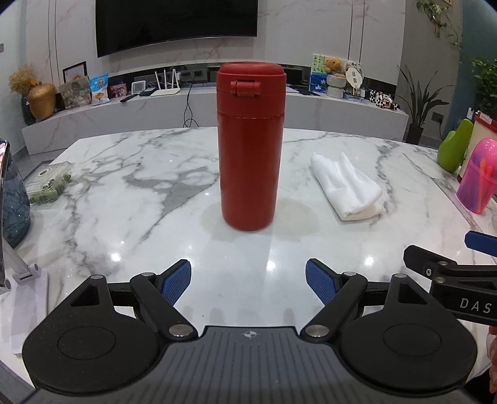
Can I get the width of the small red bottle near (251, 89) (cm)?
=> roughly 6.0 cm
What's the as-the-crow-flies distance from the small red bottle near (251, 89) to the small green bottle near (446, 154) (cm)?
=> roughly 56.2 cm
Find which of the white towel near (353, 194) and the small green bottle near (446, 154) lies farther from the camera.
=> the small green bottle
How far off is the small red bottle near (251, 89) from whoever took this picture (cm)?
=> roughly 16.4 cm
